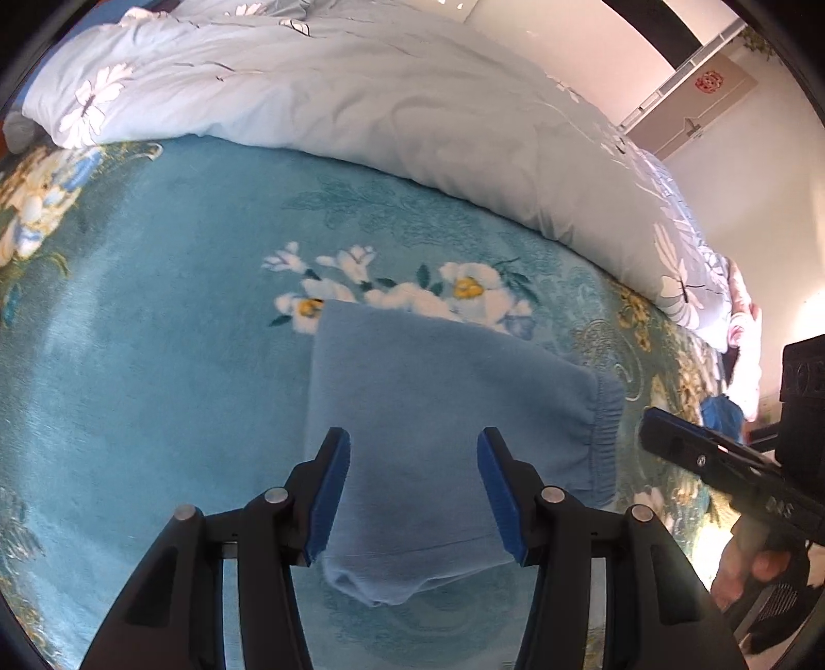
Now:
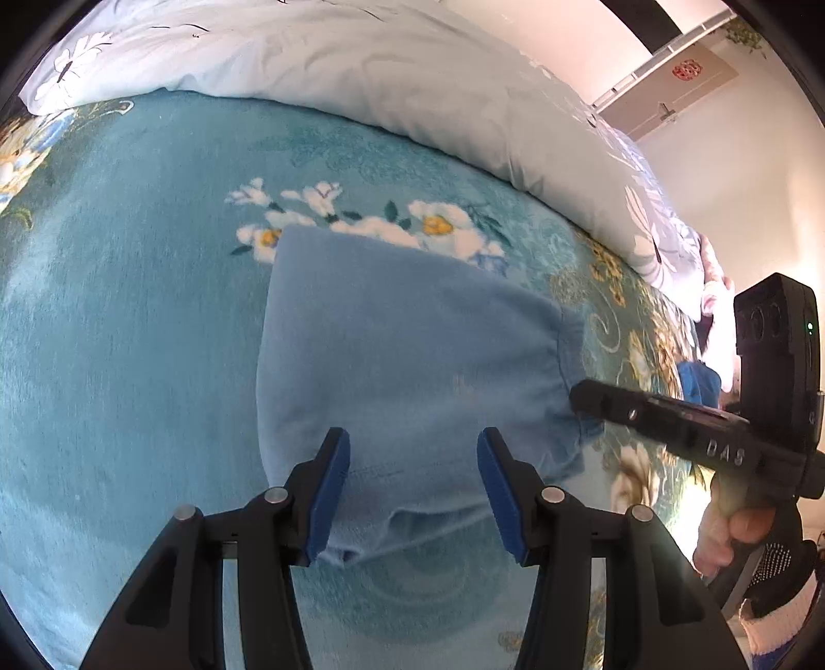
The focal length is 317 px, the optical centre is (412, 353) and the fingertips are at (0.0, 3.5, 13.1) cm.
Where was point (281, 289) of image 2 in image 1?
[325, 366]
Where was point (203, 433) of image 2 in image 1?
[250, 488]
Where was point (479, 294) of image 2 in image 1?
[511, 366]
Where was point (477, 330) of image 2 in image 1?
[507, 404]
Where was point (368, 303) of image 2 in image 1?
[405, 379]
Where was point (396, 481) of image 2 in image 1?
[422, 530]
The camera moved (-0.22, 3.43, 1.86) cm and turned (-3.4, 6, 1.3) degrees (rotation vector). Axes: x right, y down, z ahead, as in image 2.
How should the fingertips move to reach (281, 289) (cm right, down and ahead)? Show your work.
Match in image 1: (325, 366)
Lens distortion: too large to triangulate
Depth by eye ≈ 15.4 cm
Right of the camera ≈ -6.9 cm
Down from the camera ≈ -3.4 cm
From the fingertips = (right, down, depth) − fingertips = (-6.9, -3.4, 15.4) − (0.0, 3.5, 13.1) = (-6.9, -6.9, 2.3) cm
Between the fingers? no
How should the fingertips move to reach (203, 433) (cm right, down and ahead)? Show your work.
Match in image 1: (250, 488)
Lens distortion: too large to triangulate
Depth by eye ≈ 14.1 cm
Right of the camera ≈ -11.3 cm
Down from the camera ≈ 4.4 cm
From the fingertips = (right, down, depth) − fingertips = (-11.3, 4.4, 14.1) − (0.0, 3.5, 13.1) = (-11.3, 0.9, 1.0) cm
Between the fingers? no
